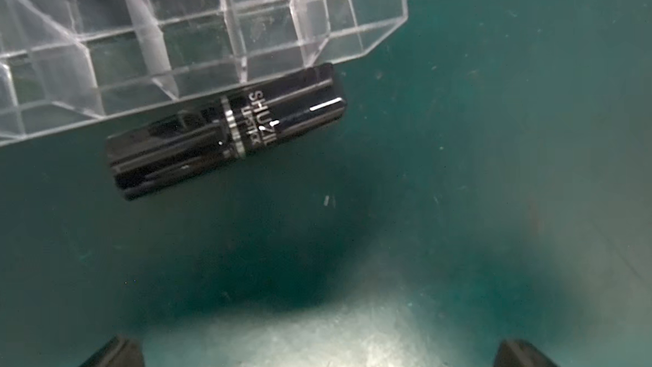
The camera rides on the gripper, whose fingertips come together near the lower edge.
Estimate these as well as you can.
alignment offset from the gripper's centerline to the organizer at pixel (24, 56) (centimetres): left by 9.5, up by 5.9
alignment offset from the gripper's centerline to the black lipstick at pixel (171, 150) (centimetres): left by 4.6, up by 3.6
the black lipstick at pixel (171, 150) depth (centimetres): 11.6
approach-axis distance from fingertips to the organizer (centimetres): 5.7
